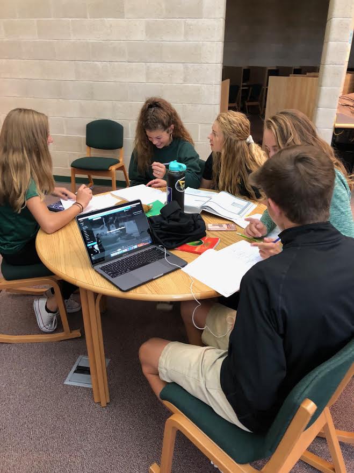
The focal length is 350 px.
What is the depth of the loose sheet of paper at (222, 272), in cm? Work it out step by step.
Opposite edges: (245, 240), (208, 287)
Physical span ≈ 22.8 cm
Span in pixels = √((245 - 208)² + (287 - 240)²) = 60 px
Distance from the camera = focal length · physical span / span in pixels = 350 · 22.8 / 60 = 133.0 cm
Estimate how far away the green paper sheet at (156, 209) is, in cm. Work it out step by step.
Opposite edges: (158, 200), (148, 217)
Physical span ≈ 10.5 cm
Span in pixels = √((158 - 148)² + (217 - 200)²) = 20 px
Distance from the camera = focal length · physical span / span in pixels = 350 · 10.5 / 20 = 183.8 cm
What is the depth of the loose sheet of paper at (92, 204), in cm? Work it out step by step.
Opposite edges: (63, 207), (121, 200)
Physical span ≈ 32.2 cm
Span in pixels = √((121 - 63)² + (207 - 200)²) = 58 px
Distance from the camera = focal length · physical span / span in pixels = 350 · 32.2 / 58 = 194.3 cm
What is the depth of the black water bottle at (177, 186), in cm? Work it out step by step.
Opposite edges: (183, 163), (181, 209)
Physical span ≈ 21.9 cm
Span in pixels = √((183 - 181)² + (209 - 163)²) = 46 px
Distance from the camera = focal length · physical span / span in pixels = 350 · 21.9 / 46 = 166.6 cm
